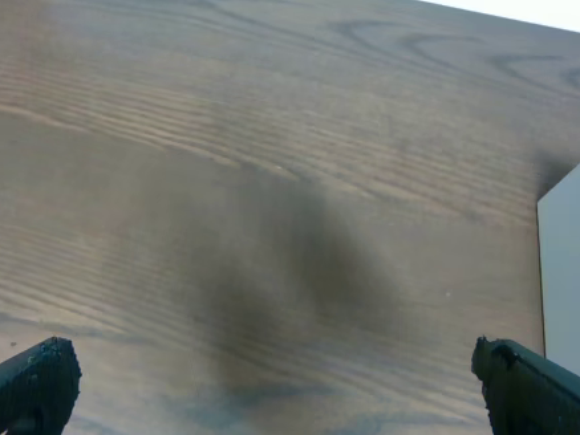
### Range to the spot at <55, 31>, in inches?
About 19.7 inches

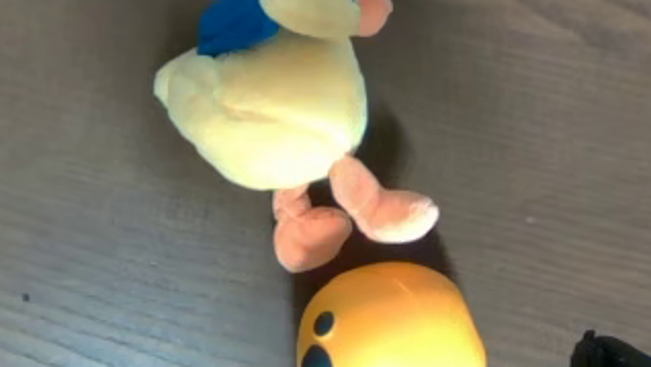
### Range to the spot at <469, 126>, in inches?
About 11.7 inches

